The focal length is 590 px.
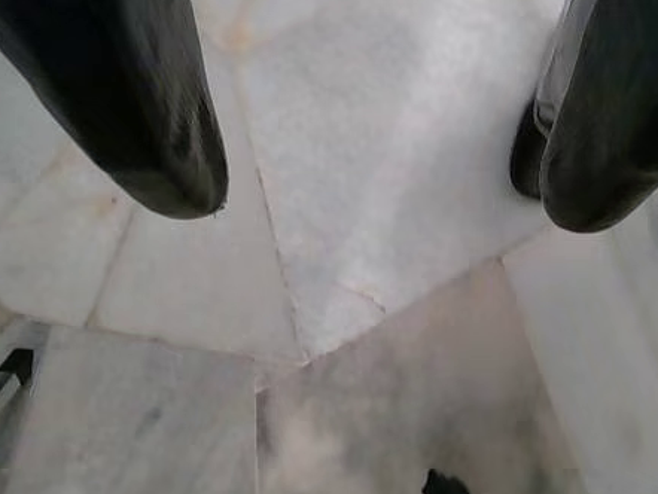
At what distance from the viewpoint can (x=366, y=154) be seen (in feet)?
2.02

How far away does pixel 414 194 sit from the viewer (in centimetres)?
60.4

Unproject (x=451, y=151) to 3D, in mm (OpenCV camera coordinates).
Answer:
(125, -98, 600)

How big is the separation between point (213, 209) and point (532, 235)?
1.744 feet

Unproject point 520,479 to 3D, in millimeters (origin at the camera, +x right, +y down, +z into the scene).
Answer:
(191, 234, 573)

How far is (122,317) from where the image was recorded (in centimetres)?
64.4

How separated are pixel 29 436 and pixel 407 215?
46.8 centimetres

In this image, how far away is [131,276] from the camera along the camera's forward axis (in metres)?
0.65

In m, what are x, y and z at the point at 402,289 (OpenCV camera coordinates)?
(0.075, 0.044, 0.600)

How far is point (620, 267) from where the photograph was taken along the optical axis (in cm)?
56.7

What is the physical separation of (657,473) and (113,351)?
22.43 inches

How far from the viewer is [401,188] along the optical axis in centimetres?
60.7

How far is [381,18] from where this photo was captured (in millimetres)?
621

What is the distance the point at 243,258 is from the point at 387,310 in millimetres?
160

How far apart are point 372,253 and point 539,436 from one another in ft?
0.82

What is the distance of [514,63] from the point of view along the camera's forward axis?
596mm

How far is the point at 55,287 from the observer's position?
0.66 m

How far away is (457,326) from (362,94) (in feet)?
0.85
